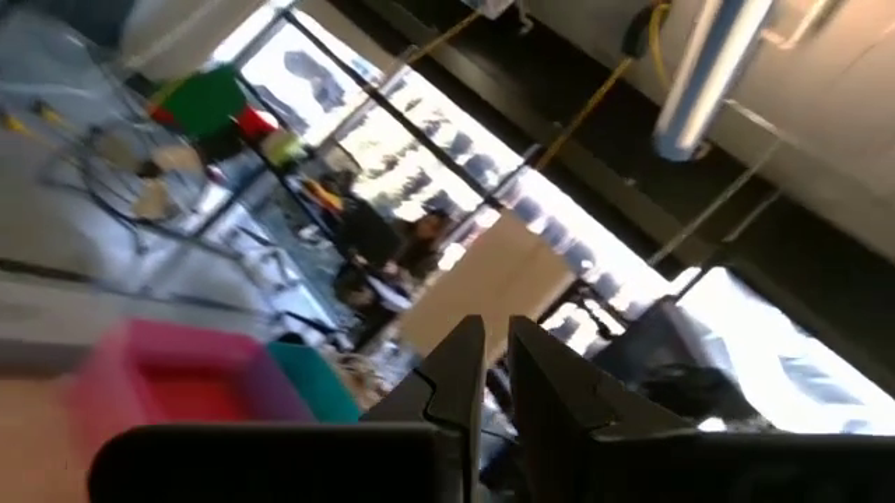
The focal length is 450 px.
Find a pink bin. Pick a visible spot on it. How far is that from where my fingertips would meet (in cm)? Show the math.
Where the fingertips would meet: at (493, 335), depth ≈ 11.0 cm
Pink bin: at (165, 372), depth ≈ 45.7 cm
Forward = object depth - fingertip depth = 45.7 - 11.0 = 34.7 cm
Right of the fingertips ≈ -30.1 cm
Down from the fingertips ≈ 9.9 cm
Straight-line distance = sqrt(forward^2 + right^2 + down^2) = sqrt(34.7^2 + (-30.1)^2 + 9.9^2) = 47.0 cm
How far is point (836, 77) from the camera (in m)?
2.39
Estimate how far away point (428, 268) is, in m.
2.93
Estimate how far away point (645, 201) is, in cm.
346.8
